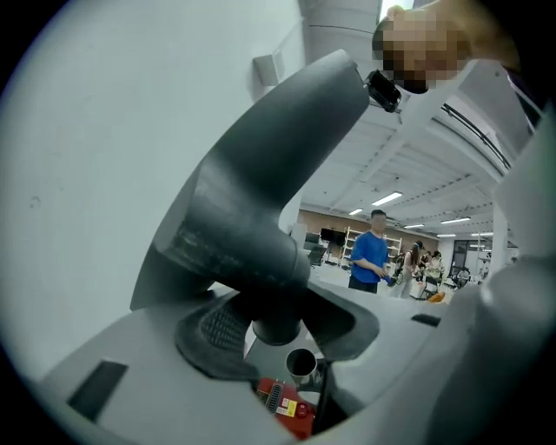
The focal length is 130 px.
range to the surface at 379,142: 1.550 m
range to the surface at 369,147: 1.741 m
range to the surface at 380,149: 1.670 m
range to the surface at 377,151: 1.762 m
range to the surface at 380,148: 1.651 m
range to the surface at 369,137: 1.557 m
